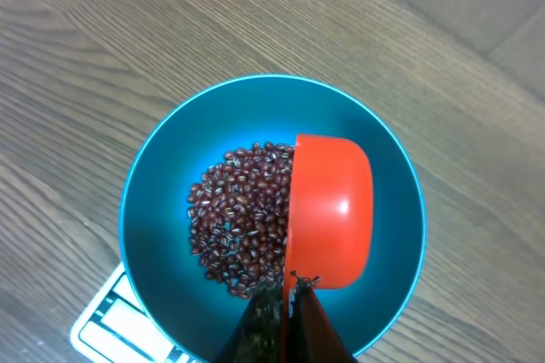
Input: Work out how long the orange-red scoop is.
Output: ~5.7 cm
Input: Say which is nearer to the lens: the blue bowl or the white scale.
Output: The blue bowl
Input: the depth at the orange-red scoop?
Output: ~11.3 cm
